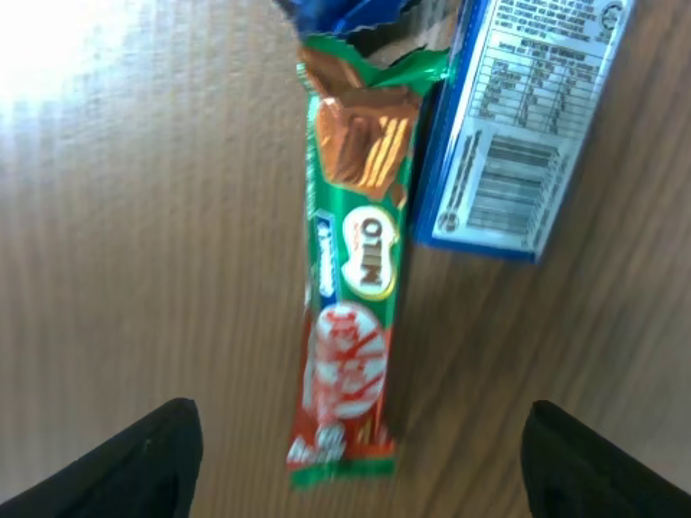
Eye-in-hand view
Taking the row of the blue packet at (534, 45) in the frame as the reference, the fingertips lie below it.
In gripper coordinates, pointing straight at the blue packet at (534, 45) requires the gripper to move up.
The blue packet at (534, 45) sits 10 cm from the gripper's fingertips.
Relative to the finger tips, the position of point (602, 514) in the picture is lower.
